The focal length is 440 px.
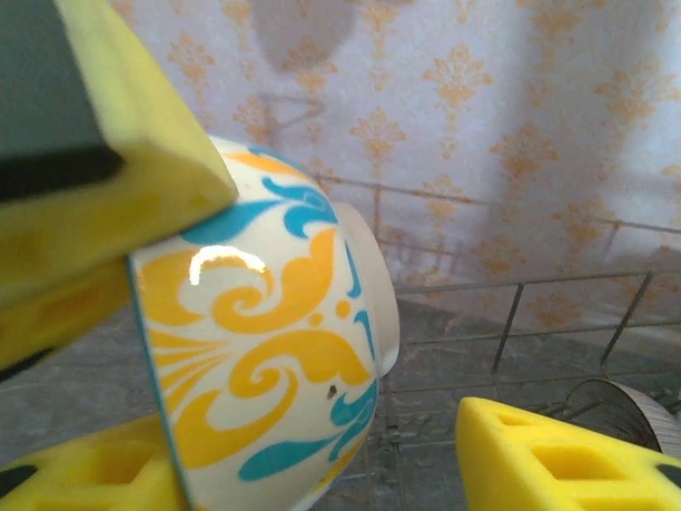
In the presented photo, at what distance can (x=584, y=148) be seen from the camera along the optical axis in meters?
0.380

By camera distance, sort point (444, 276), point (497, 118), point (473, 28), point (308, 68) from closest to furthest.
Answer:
1. point (473, 28)
2. point (497, 118)
3. point (308, 68)
4. point (444, 276)

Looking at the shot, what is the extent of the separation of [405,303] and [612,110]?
311mm

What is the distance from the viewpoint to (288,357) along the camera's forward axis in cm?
7.1

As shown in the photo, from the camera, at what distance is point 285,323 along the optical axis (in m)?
0.072

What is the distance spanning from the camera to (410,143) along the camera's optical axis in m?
0.438

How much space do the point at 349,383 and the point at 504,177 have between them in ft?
1.283

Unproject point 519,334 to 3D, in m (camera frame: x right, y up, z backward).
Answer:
(0.211, -0.093, -0.511)

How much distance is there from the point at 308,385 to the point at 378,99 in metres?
0.392

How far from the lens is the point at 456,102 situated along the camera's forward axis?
0.397 m

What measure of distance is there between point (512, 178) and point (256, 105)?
0.918ft

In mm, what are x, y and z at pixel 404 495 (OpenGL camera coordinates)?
(56, -210, -376)

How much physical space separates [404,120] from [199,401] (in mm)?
402

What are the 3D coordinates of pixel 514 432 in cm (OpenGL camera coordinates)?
(3.0, -3.0, -7.4)

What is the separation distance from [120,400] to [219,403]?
1.589 feet

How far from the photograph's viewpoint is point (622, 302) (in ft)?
1.503

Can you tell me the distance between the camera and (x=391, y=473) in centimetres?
40.0

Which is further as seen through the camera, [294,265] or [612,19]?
[612,19]

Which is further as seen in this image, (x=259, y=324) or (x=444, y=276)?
(x=444, y=276)

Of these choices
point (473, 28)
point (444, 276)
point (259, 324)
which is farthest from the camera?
point (444, 276)

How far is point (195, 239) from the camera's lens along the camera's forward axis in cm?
6.7

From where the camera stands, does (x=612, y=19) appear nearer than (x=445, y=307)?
Yes

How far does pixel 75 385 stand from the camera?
19.33 inches
